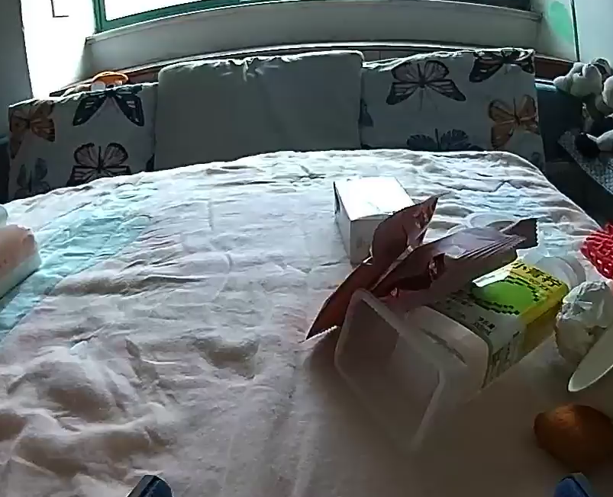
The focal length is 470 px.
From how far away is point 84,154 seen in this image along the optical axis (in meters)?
1.257

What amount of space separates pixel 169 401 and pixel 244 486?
0.086m

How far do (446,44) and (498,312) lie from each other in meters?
2.012

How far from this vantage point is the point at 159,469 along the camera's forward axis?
227 mm

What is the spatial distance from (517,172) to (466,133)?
70.4 cm

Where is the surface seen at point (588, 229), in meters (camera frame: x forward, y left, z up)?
(0.458, -0.310, 0.035)

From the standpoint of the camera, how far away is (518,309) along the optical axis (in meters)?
0.261

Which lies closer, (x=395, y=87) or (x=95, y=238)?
(x=95, y=238)

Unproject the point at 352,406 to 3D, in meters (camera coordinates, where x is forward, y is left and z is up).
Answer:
(0.259, -0.026, -0.091)

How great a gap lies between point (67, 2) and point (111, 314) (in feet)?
6.433

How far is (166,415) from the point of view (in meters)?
0.263

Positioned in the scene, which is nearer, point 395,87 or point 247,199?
point 247,199

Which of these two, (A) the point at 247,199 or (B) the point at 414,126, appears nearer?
(A) the point at 247,199

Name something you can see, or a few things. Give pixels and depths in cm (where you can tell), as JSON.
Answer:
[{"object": "yellow-green carton", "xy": [514, 306], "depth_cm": 26.4}, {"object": "white box", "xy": [369, 210], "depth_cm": 40.5}, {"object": "clear plastic tub", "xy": [399, 363]}, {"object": "pink blanket", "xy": [224, 439], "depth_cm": 24.4}, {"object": "orange peel", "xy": [575, 435], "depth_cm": 19.7}, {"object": "crumpled tissue", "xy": [586, 317], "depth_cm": 24.4}]

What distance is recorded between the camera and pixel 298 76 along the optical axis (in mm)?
1262

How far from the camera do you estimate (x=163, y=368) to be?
0.304 metres

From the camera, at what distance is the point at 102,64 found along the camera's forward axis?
1951 millimetres

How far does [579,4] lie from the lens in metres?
1.474
